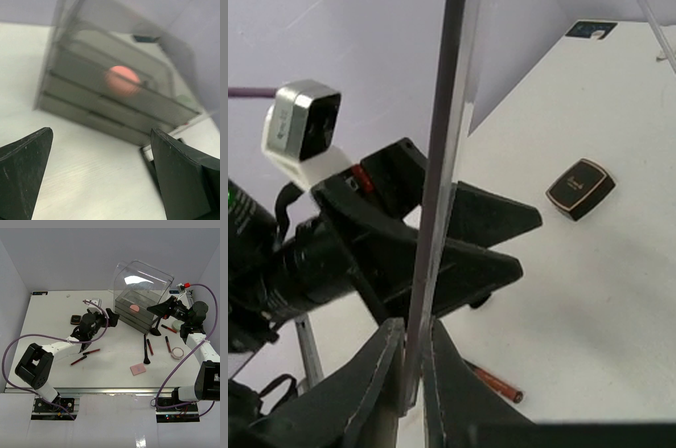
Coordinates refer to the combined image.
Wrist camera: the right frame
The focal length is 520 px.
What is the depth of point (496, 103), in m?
0.934
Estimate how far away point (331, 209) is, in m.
0.294
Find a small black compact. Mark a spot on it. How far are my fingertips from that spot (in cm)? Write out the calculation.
Where the fingertips would meet: at (413, 329), depth ≈ 14.9 cm
Small black compact: at (581, 188), depth ≈ 59.6 cm
Ahead = object depth − fingertip depth = 59.6 − 14.9 = 44.7 cm
Right of the fingertips ≈ 17.4 cm
Down from the fingertips ≈ -11.3 cm
Total distance = √(ahead² + right² + down²) = √(44.7² + 17.4² + (-11.3)²) = 49.3 cm
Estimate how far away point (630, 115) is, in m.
0.645
